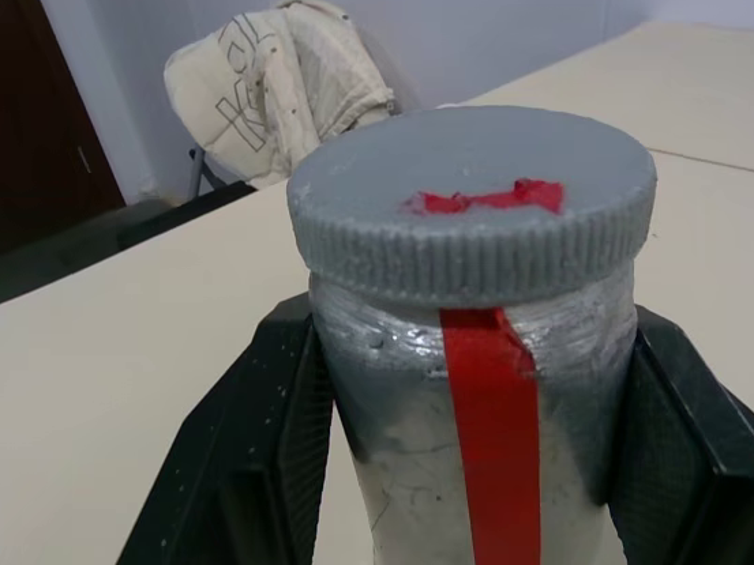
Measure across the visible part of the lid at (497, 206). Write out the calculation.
True span ≈ 4.2 cm
Edge pixels: (289, 206), (651, 206)
Apparent span = 651 - 289 = 362 px
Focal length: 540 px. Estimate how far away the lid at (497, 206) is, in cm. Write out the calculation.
Distance = focal length × true span / apparent span = 540 × 4.2 / 362 = 6.3 cm
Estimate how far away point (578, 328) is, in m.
0.06
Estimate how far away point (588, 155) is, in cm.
7.0
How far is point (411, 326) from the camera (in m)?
0.06
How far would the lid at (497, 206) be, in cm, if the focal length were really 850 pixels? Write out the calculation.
Distance = focal length × true span / apparent span = 850 × 4.2 / 362 = 9.9 cm
